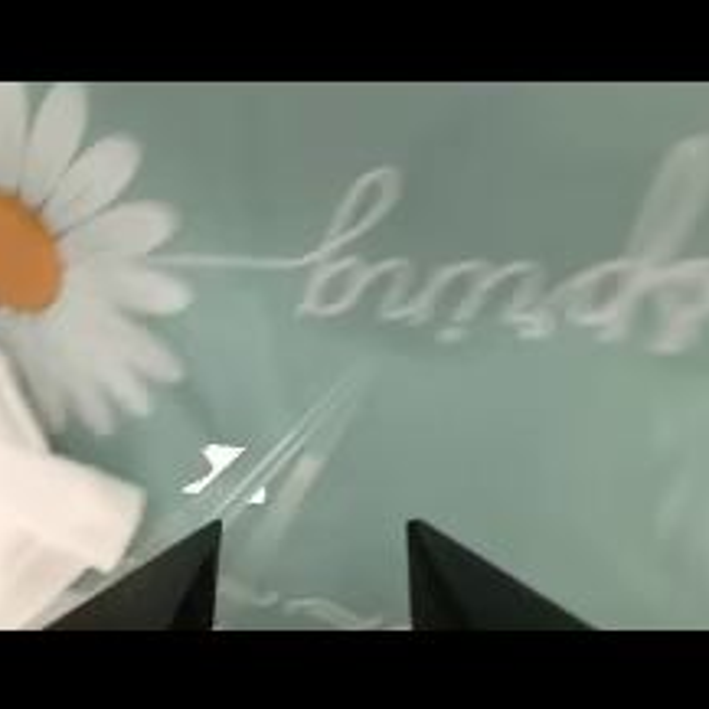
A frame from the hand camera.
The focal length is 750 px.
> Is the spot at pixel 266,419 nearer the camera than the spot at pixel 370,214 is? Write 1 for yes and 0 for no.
0
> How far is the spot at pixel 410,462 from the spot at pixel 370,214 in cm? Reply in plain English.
The distance from the spot at pixel 410,462 to the spot at pixel 370,214 is 7.1 centimetres.
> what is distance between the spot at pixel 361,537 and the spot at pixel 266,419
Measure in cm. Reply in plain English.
As the crow flies, the spot at pixel 361,537 to the spot at pixel 266,419 is 4.7 centimetres.
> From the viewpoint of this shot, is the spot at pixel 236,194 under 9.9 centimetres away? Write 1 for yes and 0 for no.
0
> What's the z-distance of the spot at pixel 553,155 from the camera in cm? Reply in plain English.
The depth at the spot at pixel 553,155 is 17.2 centimetres.
